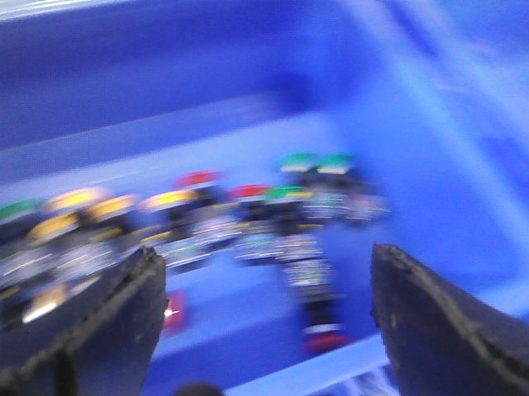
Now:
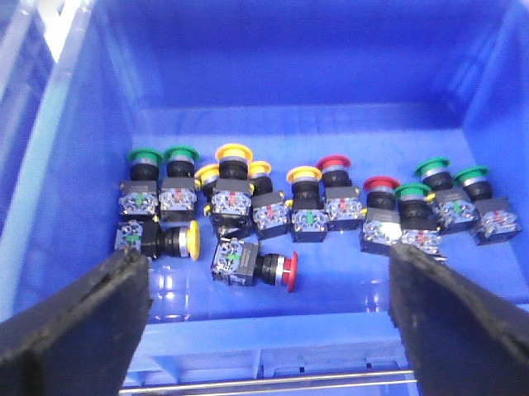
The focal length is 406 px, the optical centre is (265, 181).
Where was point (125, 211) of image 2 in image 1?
out of view
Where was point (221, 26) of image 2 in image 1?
[30, 54]
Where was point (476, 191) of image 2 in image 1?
[348, 180]
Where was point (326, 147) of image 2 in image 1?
[196, 157]
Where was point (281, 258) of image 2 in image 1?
hidden
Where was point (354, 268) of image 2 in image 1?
[242, 287]
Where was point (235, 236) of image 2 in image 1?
hidden
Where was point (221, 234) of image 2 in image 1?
hidden
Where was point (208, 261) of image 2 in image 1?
hidden
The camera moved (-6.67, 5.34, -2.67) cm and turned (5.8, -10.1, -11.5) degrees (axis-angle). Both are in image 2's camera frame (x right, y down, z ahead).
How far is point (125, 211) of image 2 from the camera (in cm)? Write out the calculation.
Same point in image 1: out of view, so can't triangulate
Depth ≈ 39.0 cm
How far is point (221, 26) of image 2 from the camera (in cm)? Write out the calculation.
Same point in image 1: (30, 54)
Lens distortion: small
Corrected for the turn = (30, 54) rotated by (-5.8, 10.1, 11.5) degrees = (145, 73)
Shift in x = 145 - 221 = -76 px
Pixels from centre = 145 - 265 = -120 px
Depth = (focal length · move right - pixels from centre · move ahead) / shift = (406 · (-6.67) - (-120) · (-2.67)) / (-76) = (-2708.02 - 320.4) / (-76) = -3028.42 / (-76) = 39.8 cm
